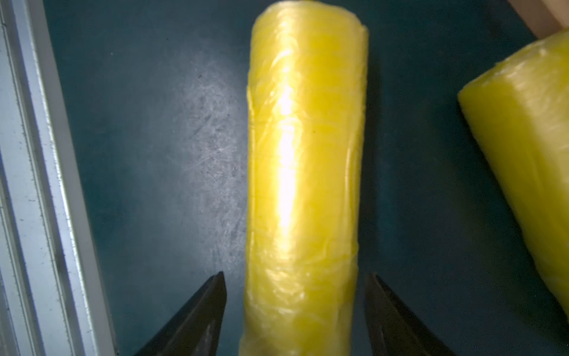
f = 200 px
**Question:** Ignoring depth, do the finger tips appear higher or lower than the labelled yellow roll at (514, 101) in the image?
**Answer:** Lower

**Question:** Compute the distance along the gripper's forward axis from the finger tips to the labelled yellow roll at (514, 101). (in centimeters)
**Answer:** Approximately 2.8 cm

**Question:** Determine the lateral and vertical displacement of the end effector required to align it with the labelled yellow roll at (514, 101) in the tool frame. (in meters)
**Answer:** Right by 0.097 m, then up by 0.076 m

